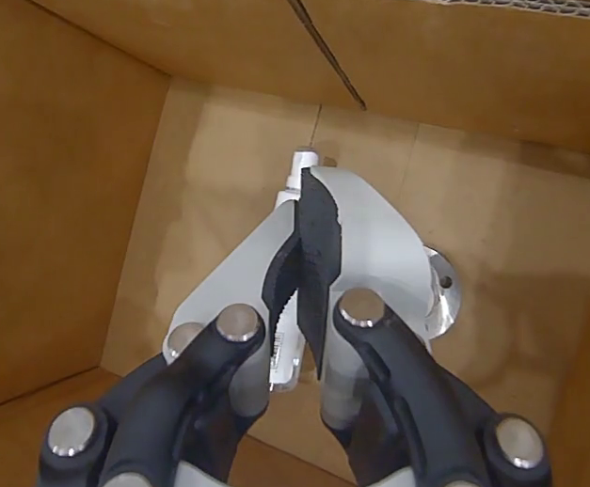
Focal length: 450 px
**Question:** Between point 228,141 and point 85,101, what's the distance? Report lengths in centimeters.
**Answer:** About 9.0 cm.

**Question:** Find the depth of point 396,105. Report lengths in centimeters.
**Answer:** About 23.4 cm.

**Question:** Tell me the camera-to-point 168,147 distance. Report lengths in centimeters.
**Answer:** About 31.6 cm.

